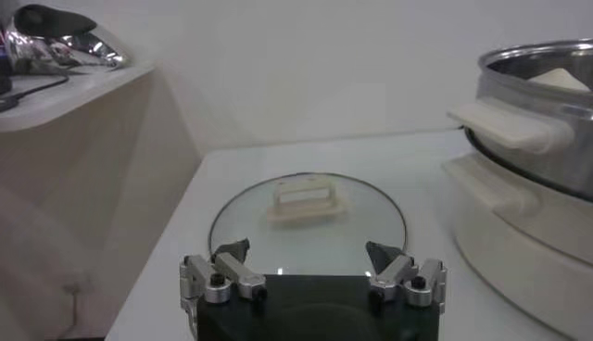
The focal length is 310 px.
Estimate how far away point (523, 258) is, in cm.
27.7
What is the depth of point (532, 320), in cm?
29.9
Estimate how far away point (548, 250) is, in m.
0.256
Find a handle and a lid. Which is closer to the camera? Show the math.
Handle: pixel (517, 128), depth ≈ 22.0 cm
Lid: pixel (308, 217), depth ≈ 46.0 cm
Comparison: 22.0 < 46.0
Closer: handle
